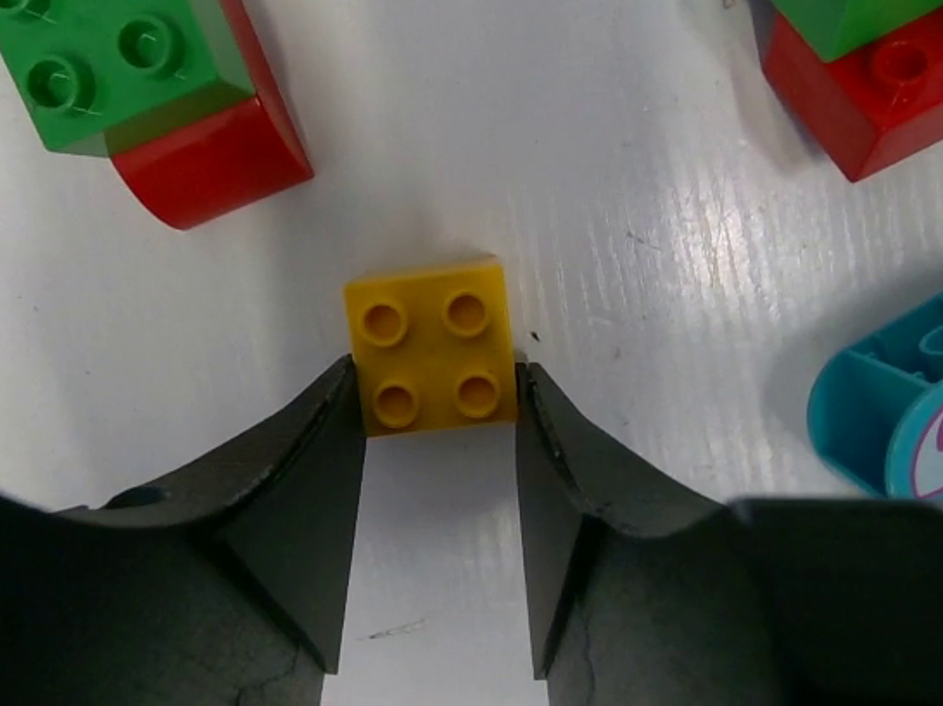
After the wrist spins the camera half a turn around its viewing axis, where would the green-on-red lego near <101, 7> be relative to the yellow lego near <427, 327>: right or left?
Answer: right
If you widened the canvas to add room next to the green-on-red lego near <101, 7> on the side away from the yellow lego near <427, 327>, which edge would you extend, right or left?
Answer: left
